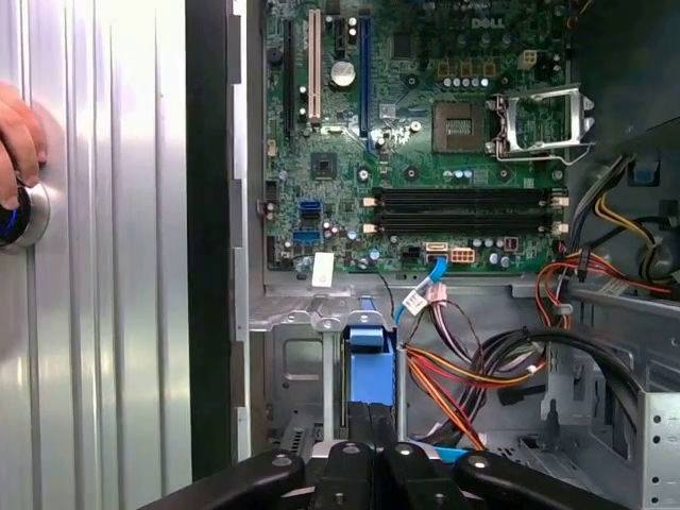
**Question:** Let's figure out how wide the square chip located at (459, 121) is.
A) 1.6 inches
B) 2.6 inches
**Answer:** A

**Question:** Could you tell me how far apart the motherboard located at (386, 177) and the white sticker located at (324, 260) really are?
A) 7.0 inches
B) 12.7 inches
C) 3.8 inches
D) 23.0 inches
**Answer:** C

